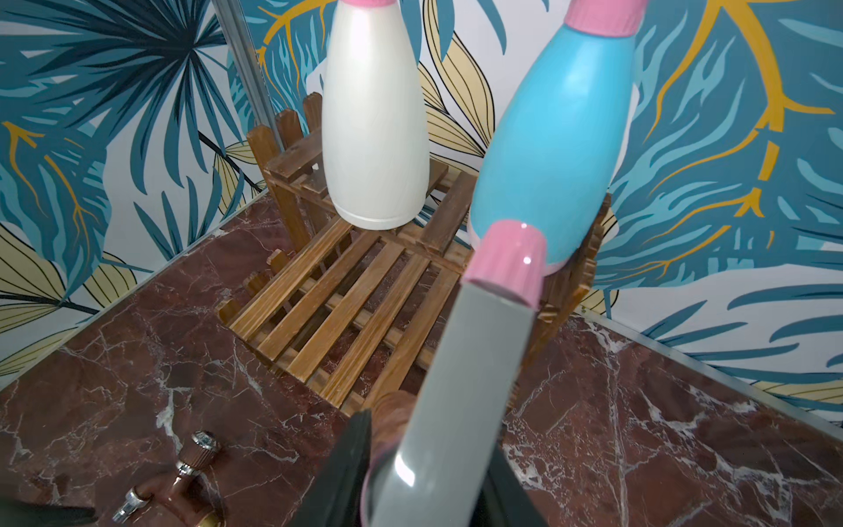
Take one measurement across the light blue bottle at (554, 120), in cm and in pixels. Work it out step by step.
Physical size ≈ 6.1 cm
Opposite edges: (510, 103), (620, 146)
Size in the image = √((620 − 510)² + (146 − 103)²) = 118 px
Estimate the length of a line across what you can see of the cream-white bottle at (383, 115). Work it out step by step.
Physical size ≈ 6.9 cm
Opposite edges: (322, 115), (426, 115)
Size in the image = 426 − 322 = 104 px
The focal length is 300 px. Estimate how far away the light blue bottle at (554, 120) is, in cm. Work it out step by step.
Distance from the camera = focal length × physical size / size in the image = 300 × 6.1 / 118 = 15.5 cm
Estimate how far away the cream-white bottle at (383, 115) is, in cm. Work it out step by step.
Distance from the camera = focal length × physical size / size in the image = 300 × 6.9 / 104 = 19.9 cm
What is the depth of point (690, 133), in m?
0.322
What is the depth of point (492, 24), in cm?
35.2
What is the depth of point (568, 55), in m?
0.138
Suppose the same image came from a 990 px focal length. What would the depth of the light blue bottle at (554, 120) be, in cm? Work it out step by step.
Distance from the camera = focal length × physical size / size in the image = 990 × 6.1 / 118 = 51.2 cm
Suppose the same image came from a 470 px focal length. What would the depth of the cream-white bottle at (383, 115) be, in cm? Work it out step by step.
Distance from the camera = focal length × physical size / size in the image = 470 × 6.9 / 104 = 31.2 cm
